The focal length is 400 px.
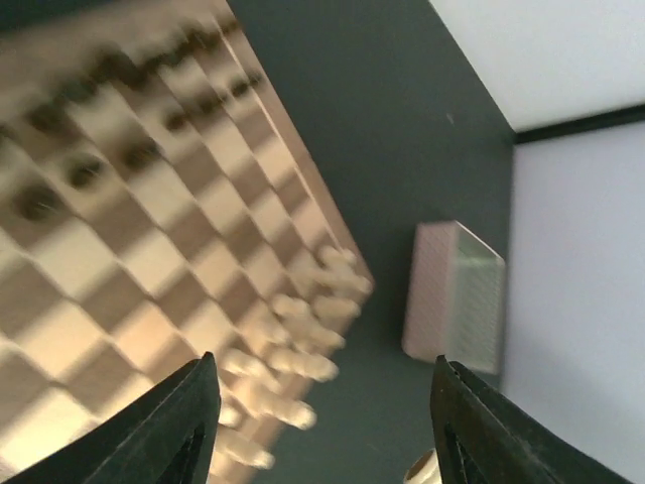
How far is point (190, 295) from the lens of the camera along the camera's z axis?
251 mm

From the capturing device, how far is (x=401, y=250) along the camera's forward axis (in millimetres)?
488

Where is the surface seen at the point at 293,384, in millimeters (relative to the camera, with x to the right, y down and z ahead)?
(-24, 112, 315)

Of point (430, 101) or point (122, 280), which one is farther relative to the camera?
point (430, 101)

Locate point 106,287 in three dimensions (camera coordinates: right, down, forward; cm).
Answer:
(-11.9, 2.4, 21.4)

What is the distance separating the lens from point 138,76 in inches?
8.75

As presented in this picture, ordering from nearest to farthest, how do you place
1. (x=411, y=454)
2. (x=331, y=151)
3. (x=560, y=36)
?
(x=331, y=151)
(x=411, y=454)
(x=560, y=36)

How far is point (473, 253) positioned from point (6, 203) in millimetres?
556

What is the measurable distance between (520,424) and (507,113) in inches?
36.13

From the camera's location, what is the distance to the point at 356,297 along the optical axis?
1.241 feet

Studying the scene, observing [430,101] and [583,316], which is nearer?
[430,101]

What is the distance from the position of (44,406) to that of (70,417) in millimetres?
14

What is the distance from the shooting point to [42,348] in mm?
192

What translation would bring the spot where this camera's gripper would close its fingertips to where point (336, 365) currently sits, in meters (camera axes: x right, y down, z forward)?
(0.011, 0.086, 0.293)

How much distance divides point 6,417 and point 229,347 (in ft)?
0.400

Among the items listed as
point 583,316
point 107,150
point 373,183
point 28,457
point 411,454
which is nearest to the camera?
point 28,457

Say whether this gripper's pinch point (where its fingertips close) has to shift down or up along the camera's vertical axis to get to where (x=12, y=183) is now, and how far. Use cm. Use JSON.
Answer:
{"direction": "up", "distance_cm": 6.2}

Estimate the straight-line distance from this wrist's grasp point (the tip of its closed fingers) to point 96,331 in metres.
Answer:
0.168

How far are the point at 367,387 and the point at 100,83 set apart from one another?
1.200ft

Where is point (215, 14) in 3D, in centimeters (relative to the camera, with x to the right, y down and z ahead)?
(-7.6, -16.1, 27.5)

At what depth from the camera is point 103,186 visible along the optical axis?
0.216m

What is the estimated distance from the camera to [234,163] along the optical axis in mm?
281

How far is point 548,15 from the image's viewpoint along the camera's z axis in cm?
60.5

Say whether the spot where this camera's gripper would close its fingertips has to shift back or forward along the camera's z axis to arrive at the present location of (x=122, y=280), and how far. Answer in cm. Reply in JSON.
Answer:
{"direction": "forward", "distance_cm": 12.5}

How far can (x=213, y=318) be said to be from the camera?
0.262 metres

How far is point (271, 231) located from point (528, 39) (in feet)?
2.020
